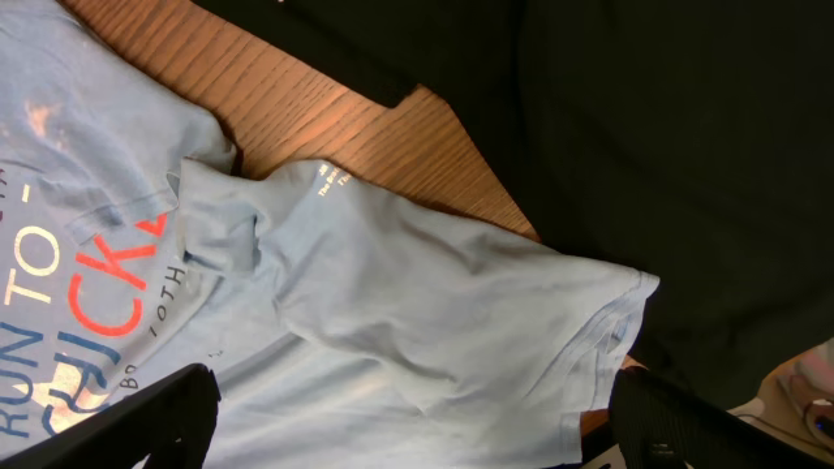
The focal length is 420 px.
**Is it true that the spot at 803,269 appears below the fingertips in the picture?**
No.

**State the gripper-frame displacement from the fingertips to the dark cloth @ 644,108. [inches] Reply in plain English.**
6.5in right, 1.1in up and 9.5in forward in the hand's frame.

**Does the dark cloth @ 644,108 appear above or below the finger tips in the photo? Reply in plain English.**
In the photo, the dark cloth @ 644,108 is above the finger tips.

